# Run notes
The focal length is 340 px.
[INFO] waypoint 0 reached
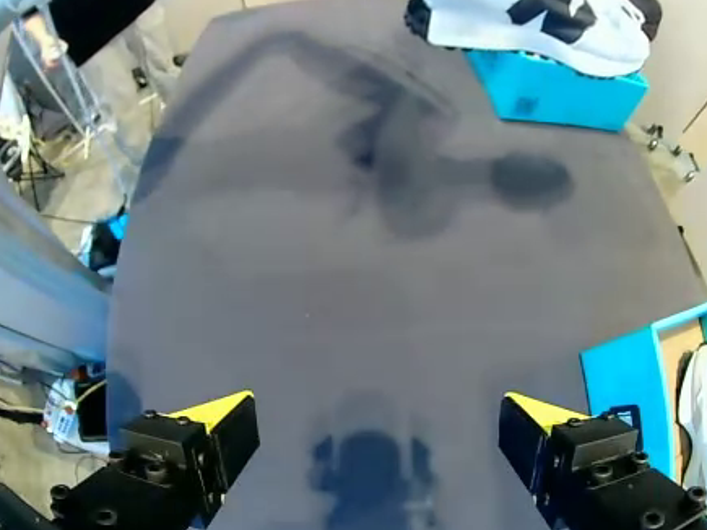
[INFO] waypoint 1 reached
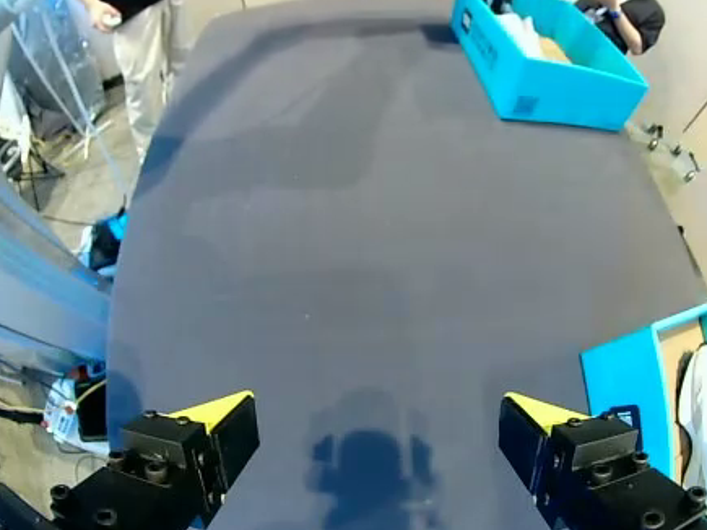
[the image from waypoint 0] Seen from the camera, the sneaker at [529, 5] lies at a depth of 21cm.
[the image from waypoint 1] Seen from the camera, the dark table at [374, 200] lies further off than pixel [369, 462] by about 13cm.
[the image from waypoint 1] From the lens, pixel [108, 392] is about 36cm away.
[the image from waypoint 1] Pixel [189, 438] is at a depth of 7cm.
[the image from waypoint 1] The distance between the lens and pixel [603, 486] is 5cm.
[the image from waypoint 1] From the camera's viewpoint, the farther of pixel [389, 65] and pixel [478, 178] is pixel [389, 65].
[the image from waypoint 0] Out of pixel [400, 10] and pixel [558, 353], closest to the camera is pixel [558, 353].
